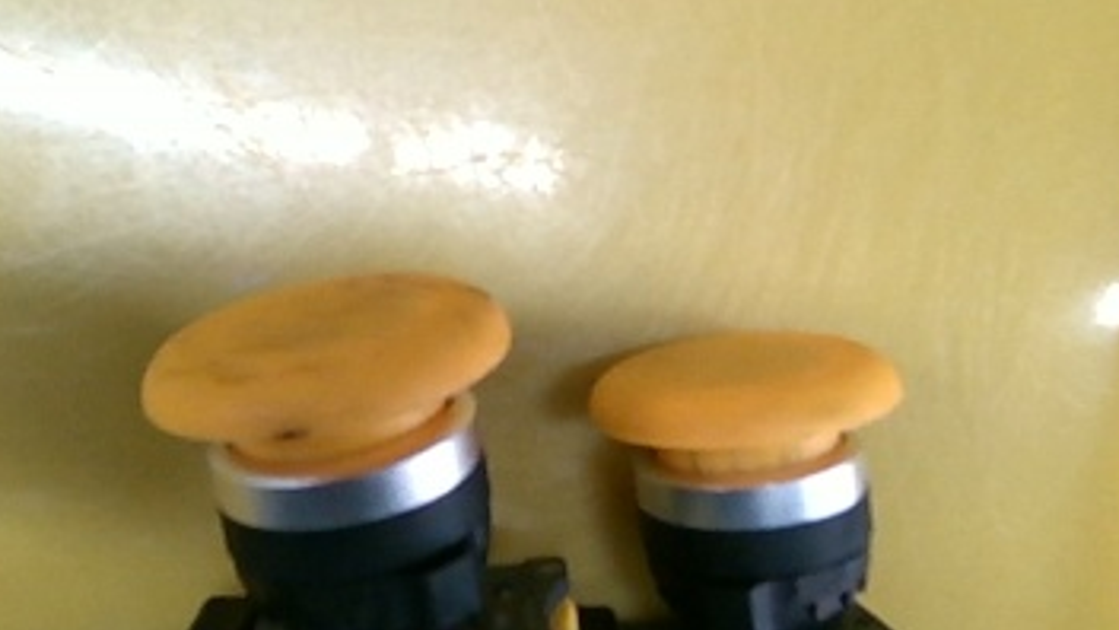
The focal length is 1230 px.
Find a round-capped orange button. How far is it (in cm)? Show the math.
Position in the image: (319, 377)
Endpoints: (143, 398), (503, 357)
Apparent size = √((503 − 143)² + (398 − 357)²) = 362 px
True size ≈ 3.9 cm
Depth = focal length × true size ÷ apparent size = 1230 × 3.9 ÷ 362 = 13.3 cm
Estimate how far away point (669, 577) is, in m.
0.16
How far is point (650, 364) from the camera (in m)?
0.16
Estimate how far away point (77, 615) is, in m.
0.16
